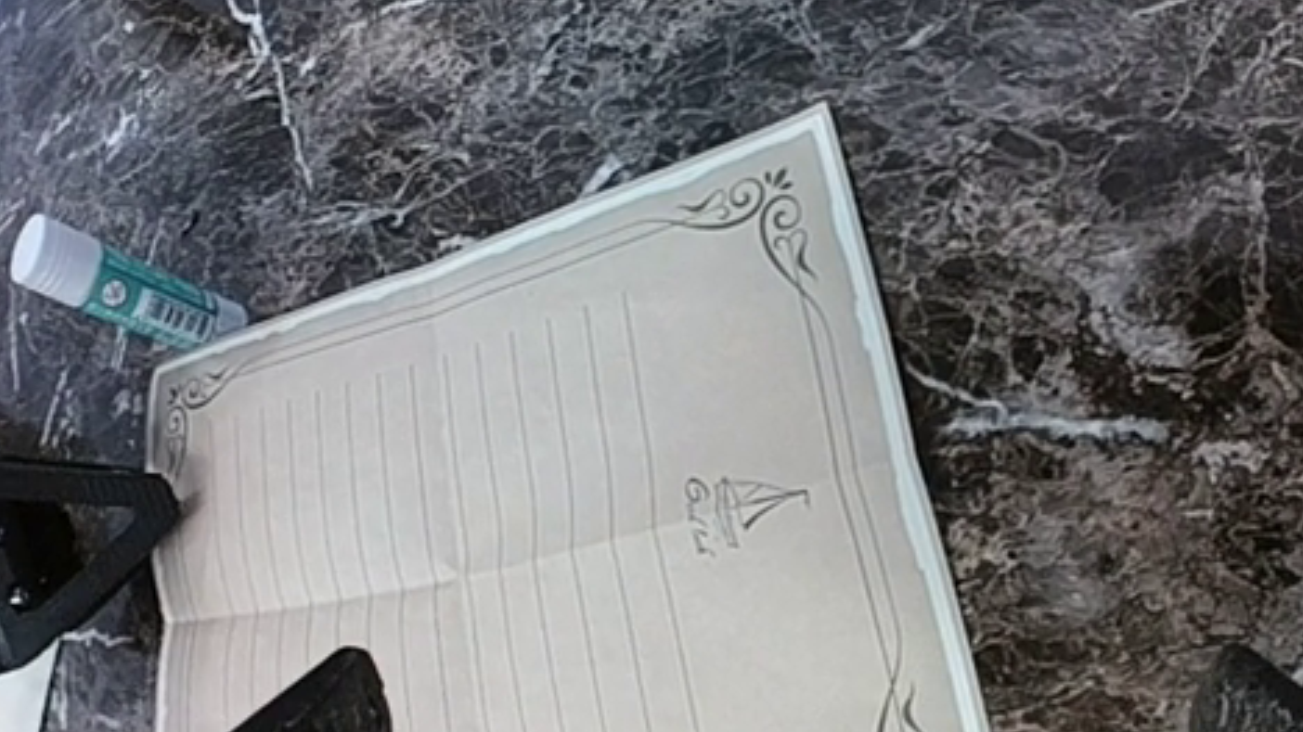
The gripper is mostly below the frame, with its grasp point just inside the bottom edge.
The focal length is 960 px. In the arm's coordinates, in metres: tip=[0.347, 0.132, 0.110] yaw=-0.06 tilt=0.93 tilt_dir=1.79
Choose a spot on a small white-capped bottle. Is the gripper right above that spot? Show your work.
Small white-capped bottle: at (62, 263)
Where the gripper would land: (965, 675)
Gap right in the picture: about -0.247 m
Gap up in the picture: about 0.099 m
Picture right, in the arm's axes = (cos(yaw), sin(yaw)) = (cos(-0.06), sin(-0.06)) = (0.998, -0.060)
Picture up, in the arm's axes = (-sin(yaw), cos(yaw)) = (0.060, 0.998)
Move = gap right * picture right + gap up * picture up = -0.247 * (0.998, -0.060) + 0.099 * (0.060, 0.998) = (-0.241, 0.114) m
Target = tip + move = (0.347, 0.132) + (-0.241, 0.114) = (0.106, 0.246) m
Distance to move = sqrt((-0.241)^2 + 0.114^2) = 0.267 m
Lined up (within 0.02 m)? 0.267 >= 0.02, so no
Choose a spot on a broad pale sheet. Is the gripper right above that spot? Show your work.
Broad pale sheet: at (586, 466)
Where the gripper would land: (965, 675)
Gap right in the picture: about -0.093 m
Gap up in the picture: about 0.052 m
Picture right, in the arm's axes = (cos(yaw), sin(yaw)) = (cos(-0.06), sin(-0.06)) = (0.998, -0.060)
Picture up, in the arm's axes = (-sin(yaw), cos(yaw)) = (0.060, 0.998)
Move = gap right * picture right + gap up * picture up = -0.093 * (0.998, -0.060) + 0.052 * (0.060, 0.998) = (-0.090, 0.057) m
Target = tip + move = (0.347, 0.132) + (-0.090, 0.057) = (0.257, 0.189) m
Distance to move = sqrt((-0.090)^2 + 0.057^2) = 0.107 m
Lined up (within 0.02 m)? 0.107 >= 0.02, so no
